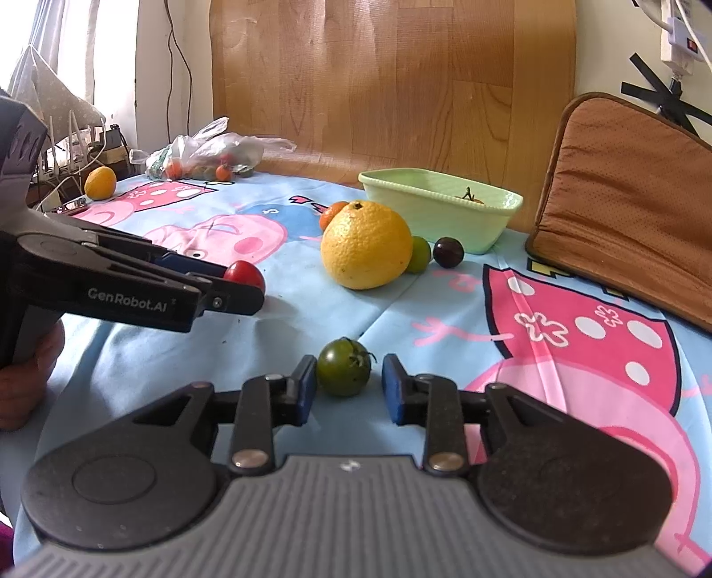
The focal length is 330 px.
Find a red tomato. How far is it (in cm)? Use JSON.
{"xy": [240, 271], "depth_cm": 19.8}
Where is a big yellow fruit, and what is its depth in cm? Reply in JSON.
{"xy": [367, 243], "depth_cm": 21.0}
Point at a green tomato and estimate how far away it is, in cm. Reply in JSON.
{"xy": [345, 360], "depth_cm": 13.1}
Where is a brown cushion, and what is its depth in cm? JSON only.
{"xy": [624, 217], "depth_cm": 32.8}
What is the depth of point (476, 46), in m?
0.342
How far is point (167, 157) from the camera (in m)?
0.530
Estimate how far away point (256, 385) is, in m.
0.088
